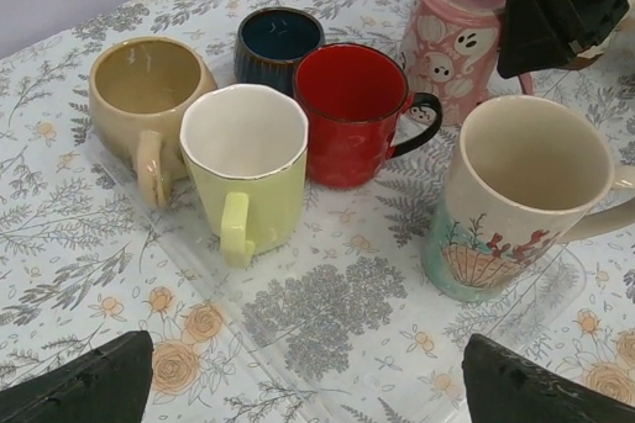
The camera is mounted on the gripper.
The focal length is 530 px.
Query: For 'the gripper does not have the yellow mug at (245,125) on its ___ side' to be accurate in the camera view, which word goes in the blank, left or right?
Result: right
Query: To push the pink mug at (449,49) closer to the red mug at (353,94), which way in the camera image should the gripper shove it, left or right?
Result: left
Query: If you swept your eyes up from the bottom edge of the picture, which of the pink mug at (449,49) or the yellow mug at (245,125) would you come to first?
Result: the yellow mug
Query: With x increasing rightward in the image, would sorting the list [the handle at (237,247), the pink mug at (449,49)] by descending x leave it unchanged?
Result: no
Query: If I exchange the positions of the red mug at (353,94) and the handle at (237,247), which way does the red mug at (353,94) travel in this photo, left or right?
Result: left
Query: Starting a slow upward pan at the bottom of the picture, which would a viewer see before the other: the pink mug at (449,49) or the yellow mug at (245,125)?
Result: the yellow mug
